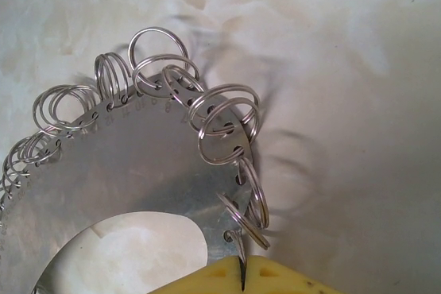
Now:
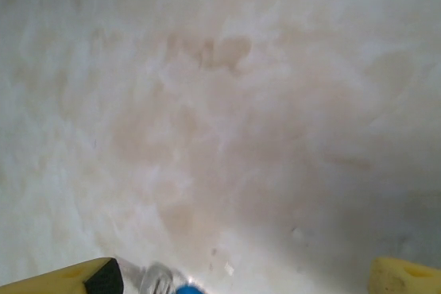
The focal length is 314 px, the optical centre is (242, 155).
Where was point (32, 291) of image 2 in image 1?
on the gripper
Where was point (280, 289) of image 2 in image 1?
out of view
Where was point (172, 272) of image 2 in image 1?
out of view
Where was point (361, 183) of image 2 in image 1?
out of view
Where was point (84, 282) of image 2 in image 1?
on the gripper
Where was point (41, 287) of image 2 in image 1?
on the gripper
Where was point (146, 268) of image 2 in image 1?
out of view
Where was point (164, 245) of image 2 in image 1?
out of view
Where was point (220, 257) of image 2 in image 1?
out of view
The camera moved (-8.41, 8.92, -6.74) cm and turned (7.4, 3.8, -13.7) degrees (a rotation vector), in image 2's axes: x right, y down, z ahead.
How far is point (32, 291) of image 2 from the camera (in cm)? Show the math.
In image 1: it moves with the camera, so can't triangulate
Depth ≈ 7.2 cm
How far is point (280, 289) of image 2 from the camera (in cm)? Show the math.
In image 1: out of view, so can't triangulate
Depth ≈ 15.7 cm
